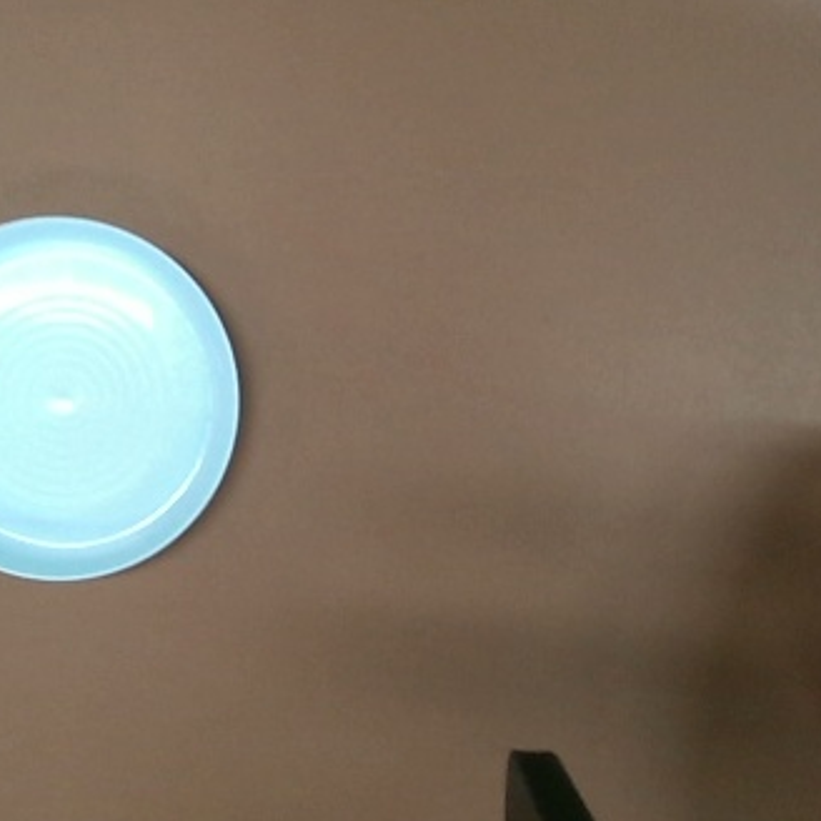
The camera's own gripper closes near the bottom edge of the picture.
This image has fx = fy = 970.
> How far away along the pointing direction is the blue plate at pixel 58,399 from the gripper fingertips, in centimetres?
34.8 centimetres.
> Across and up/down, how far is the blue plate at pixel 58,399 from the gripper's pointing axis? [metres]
0.106 metres to the left, 0.052 metres up.
